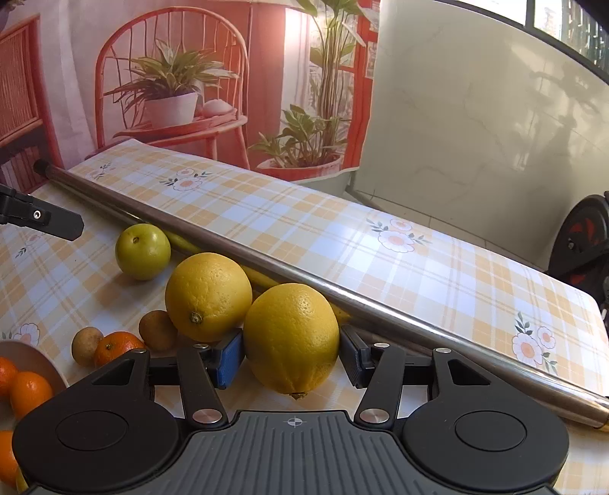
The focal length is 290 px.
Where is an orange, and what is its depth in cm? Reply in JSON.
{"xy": [115, 344], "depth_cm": 14.4}
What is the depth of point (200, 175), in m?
0.369
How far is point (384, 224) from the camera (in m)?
0.301
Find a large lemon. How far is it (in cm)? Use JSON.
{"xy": [208, 291], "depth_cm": 15.2}
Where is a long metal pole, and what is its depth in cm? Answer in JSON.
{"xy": [411, 330], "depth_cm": 16.5}
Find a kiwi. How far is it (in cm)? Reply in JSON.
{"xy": [157, 330], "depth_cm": 16.2}
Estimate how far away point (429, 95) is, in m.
0.887
